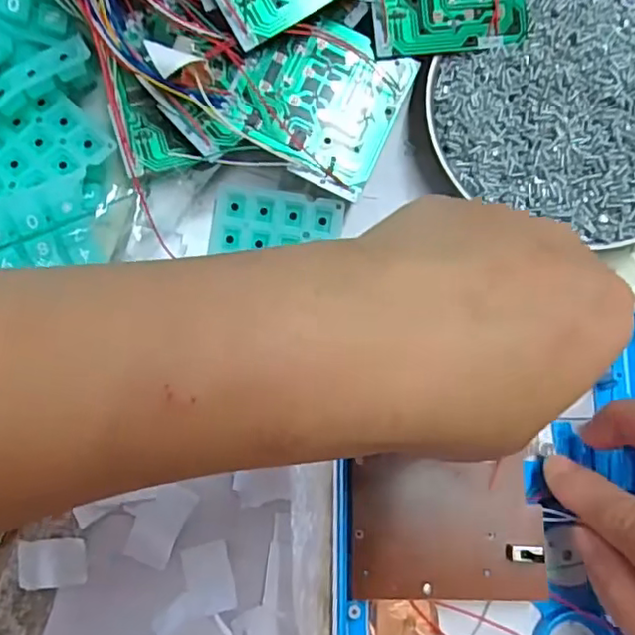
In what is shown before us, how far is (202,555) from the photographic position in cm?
27.2

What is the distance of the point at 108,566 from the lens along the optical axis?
27.2 cm

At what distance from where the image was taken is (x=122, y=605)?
10.55 inches

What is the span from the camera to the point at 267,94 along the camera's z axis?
269mm

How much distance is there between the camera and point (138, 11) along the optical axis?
10.47 inches

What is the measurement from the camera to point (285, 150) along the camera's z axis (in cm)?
26.7

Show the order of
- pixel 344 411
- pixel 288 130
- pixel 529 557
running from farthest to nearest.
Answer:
pixel 288 130
pixel 529 557
pixel 344 411

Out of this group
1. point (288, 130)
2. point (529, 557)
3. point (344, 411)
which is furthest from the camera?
point (288, 130)

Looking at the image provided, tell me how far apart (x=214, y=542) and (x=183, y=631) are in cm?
3.8

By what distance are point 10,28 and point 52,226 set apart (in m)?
0.090

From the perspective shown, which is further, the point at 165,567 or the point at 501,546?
the point at 165,567

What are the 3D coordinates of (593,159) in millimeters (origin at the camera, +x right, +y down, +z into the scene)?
(125, -72, 275)

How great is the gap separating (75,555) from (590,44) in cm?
33.0

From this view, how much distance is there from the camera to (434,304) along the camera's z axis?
0.146m

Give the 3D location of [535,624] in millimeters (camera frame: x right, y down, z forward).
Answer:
(86, 121, 239)

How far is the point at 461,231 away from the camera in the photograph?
17.0 centimetres

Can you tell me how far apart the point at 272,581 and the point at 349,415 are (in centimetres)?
16.7

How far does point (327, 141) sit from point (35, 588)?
23.8 cm

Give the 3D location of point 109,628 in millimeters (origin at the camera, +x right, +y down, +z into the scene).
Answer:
(-91, 137, 267)

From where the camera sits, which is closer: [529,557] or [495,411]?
[495,411]

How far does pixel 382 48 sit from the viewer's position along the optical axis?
10.86 inches

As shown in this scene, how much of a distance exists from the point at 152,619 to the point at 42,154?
0.682ft

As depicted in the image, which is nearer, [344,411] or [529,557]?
[344,411]
